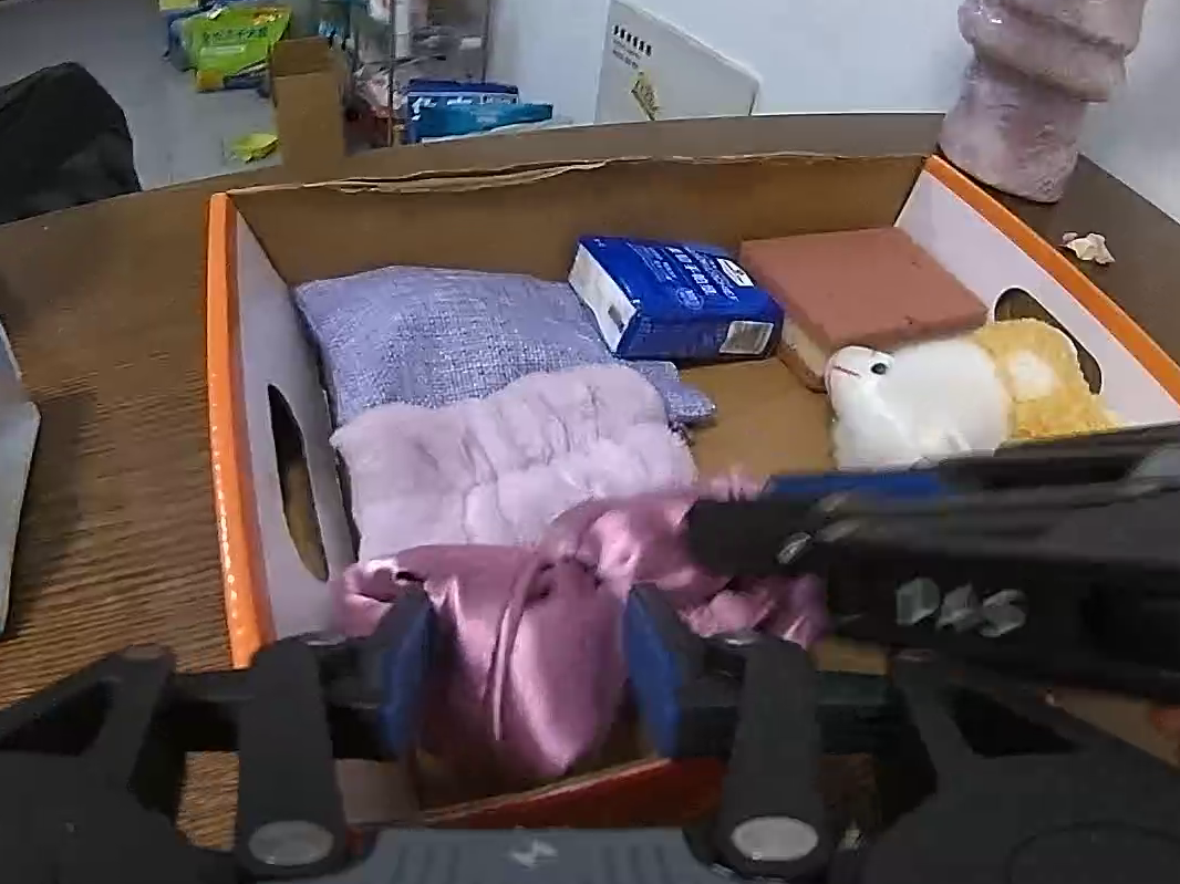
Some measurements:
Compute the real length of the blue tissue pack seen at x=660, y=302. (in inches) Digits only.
3.3
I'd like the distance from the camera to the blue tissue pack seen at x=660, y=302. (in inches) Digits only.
11.9
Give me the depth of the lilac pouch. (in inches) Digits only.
10.5
